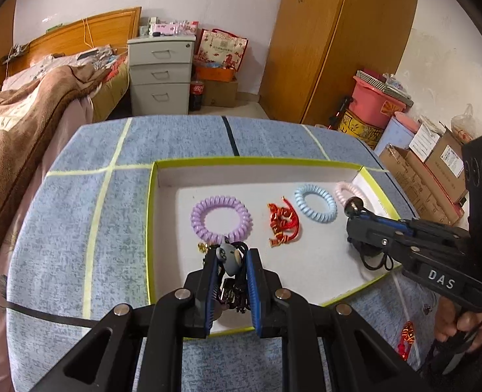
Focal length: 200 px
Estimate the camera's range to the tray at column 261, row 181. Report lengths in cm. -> Approximately 22.4 cm
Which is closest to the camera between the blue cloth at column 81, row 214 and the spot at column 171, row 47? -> The blue cloth at column 81, row 214
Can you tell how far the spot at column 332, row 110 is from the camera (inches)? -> Approximately 38.7 in
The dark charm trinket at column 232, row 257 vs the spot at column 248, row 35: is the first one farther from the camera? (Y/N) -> N
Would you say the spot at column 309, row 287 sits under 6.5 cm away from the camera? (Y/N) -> N
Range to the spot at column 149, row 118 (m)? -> Approximately 0.277 m
